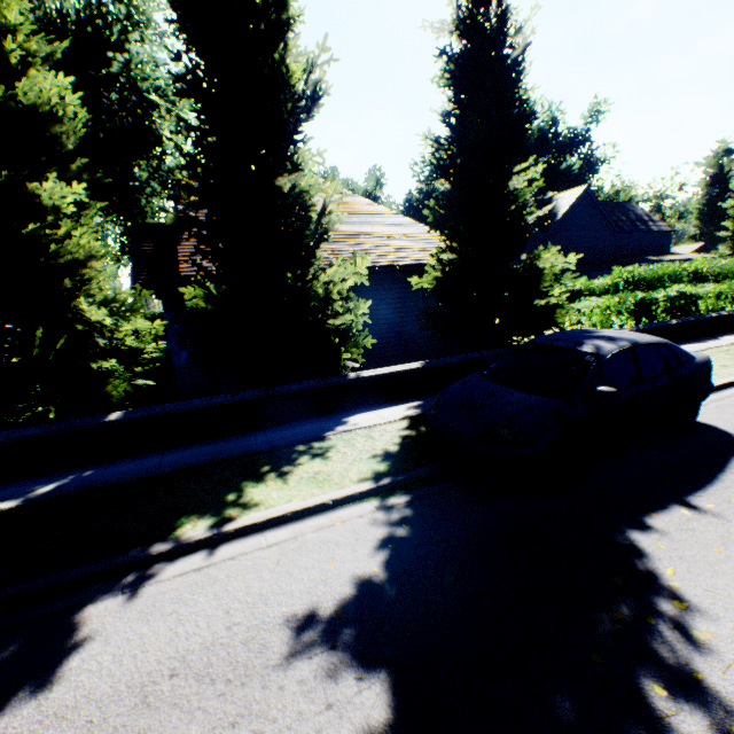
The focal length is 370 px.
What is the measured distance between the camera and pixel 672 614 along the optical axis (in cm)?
282

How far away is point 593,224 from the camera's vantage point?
38062mm

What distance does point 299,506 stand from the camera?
4527mm

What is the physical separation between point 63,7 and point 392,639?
1432 centimetres

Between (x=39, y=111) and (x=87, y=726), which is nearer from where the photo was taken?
(x=87, y=726)

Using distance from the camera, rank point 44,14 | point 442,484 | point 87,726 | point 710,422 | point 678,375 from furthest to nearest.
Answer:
point 44,14 → point 710,422 → point 678,375 → point 442,484 → point 87,726

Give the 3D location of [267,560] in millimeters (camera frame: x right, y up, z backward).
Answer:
(-1027, -2001, -3801)

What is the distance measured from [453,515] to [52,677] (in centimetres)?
374

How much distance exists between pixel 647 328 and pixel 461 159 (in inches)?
322

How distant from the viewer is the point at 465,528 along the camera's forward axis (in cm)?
404

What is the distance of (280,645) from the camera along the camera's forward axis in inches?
112

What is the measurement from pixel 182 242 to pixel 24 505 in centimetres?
819

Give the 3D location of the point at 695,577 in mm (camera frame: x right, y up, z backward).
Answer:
(2808, -1799, -3137)

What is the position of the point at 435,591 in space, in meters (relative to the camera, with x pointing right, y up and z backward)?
(0.60, -1.97, -3.23)

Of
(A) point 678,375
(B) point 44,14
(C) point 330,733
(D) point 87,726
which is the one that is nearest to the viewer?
(C) point 330,733

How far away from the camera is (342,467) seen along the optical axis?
5465 mm

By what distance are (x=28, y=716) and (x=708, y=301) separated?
2062 cm

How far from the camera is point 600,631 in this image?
273cm

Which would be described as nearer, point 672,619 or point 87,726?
point 87,726

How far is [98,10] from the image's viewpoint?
387 inches

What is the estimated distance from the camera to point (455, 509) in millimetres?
4391

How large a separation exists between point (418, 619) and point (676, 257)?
1909 inches
